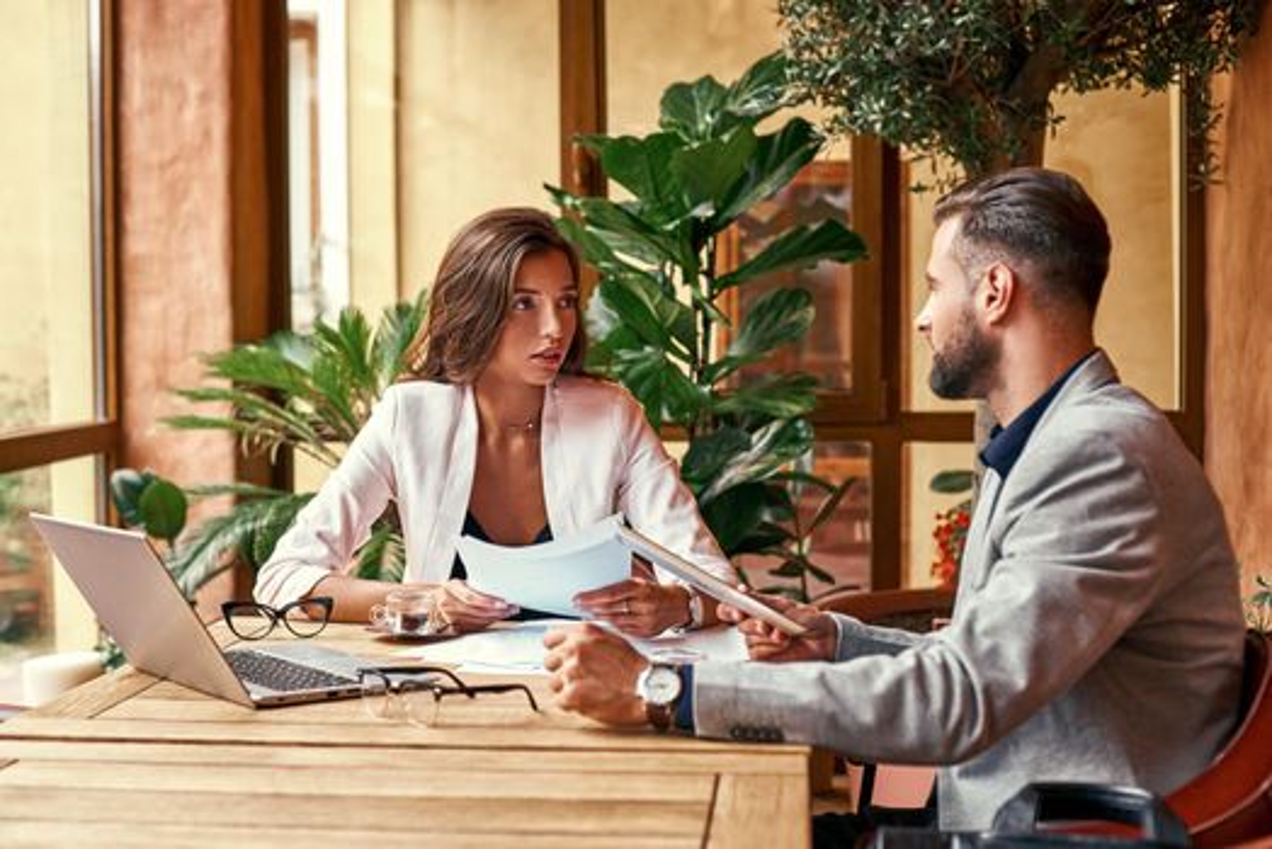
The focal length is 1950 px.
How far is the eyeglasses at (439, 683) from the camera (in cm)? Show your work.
Opposite edges: (361, 693), (537, 701)
Actual span ~ 21.4 cm
Span in pixels = sqrt((537 - 361)**2 + (701 - 693)**2) = 176 px
Distance from the camera = focal length * actual span / span in pixels = 1950 * 21.4 / 176 = 237.1 cm
